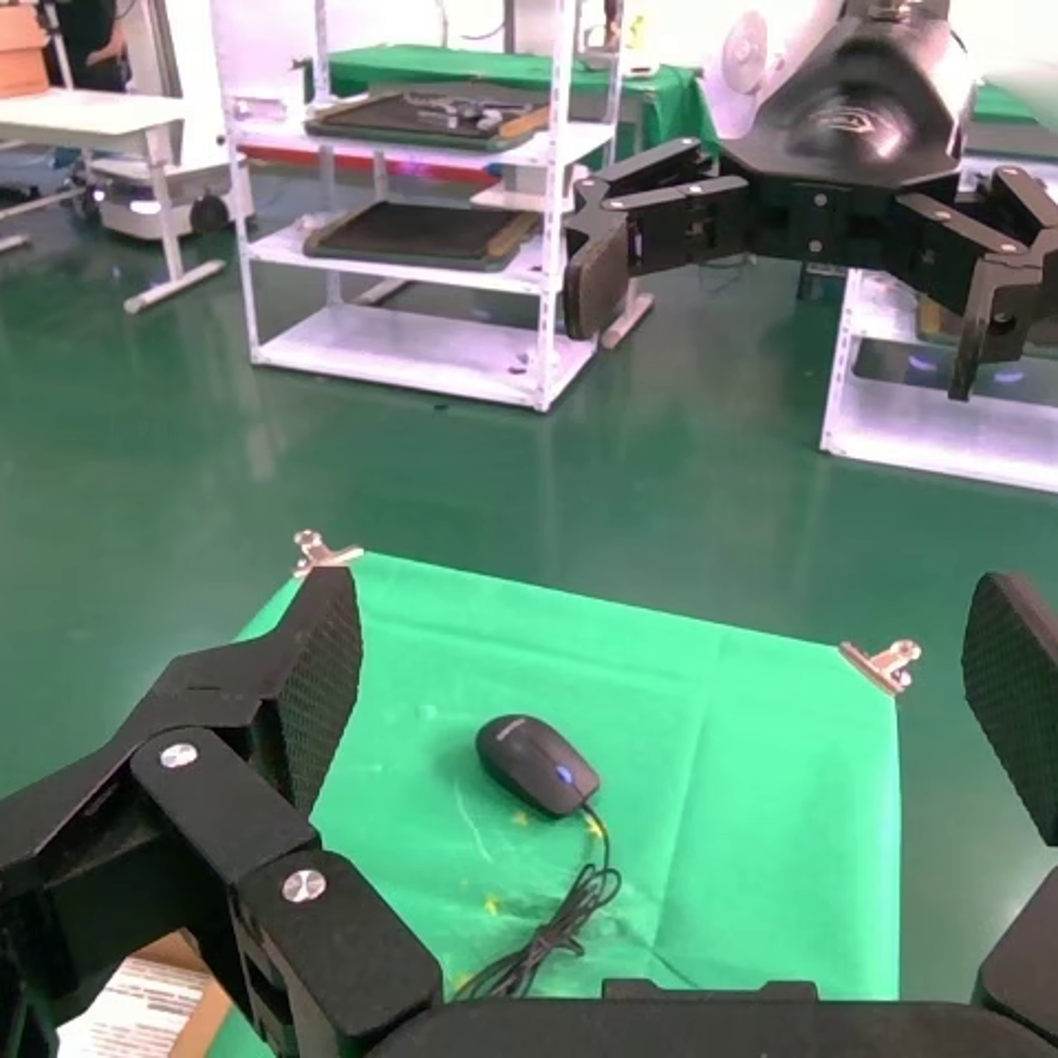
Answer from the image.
(1) Roughly how long would you say the mouse at (534, 761) is? Tell me briefly.
Solution: About 4 inches.
(2) How wide is the mouse at (534, 761), for grasping purposes? Tell me briefly.
Solution: 2 inches wide.
